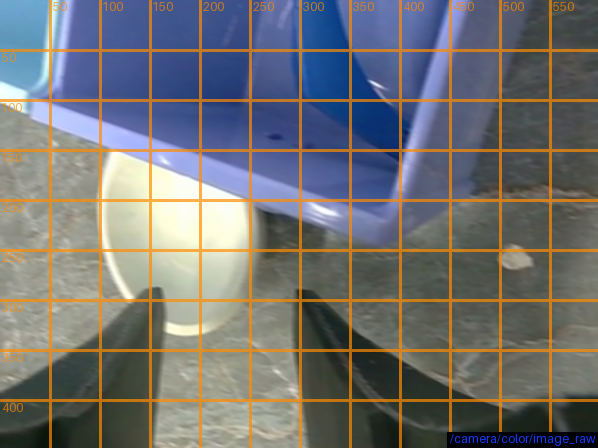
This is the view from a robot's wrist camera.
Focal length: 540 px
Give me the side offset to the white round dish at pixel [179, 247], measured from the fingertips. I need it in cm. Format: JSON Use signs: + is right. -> {"right_cm": -1.6}
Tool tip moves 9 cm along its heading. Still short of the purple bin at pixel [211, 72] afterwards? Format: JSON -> {"answer": false}
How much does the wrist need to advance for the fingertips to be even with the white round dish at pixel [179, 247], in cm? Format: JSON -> {"answer_cm": 2.6}
